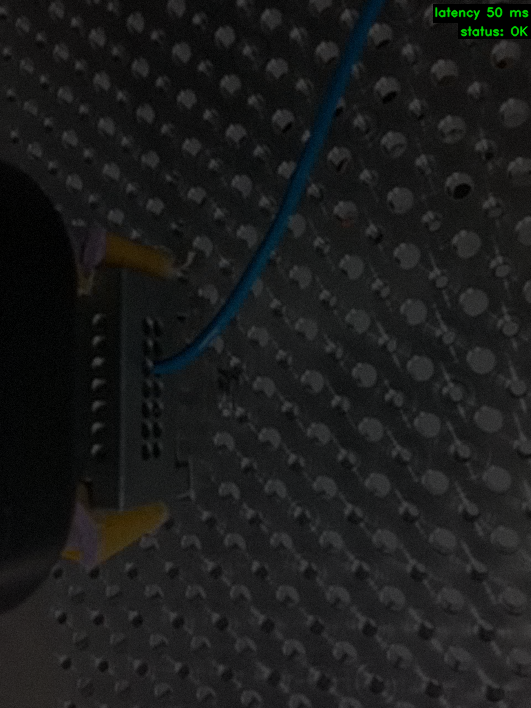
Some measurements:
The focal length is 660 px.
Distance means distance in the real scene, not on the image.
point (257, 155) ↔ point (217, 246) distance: 3.8 centimeters.
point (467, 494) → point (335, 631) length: 7.1 centimeters.
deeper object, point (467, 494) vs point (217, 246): Point (217, 246).
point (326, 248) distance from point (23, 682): 23.8 centimeters.
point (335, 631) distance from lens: 24.3 centimeters.
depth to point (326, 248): 25.3 centimeters.
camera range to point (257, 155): 26.5 centimeters.
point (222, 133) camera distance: 27.0 centimeters.
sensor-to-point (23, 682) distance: 29.9 centimeters.
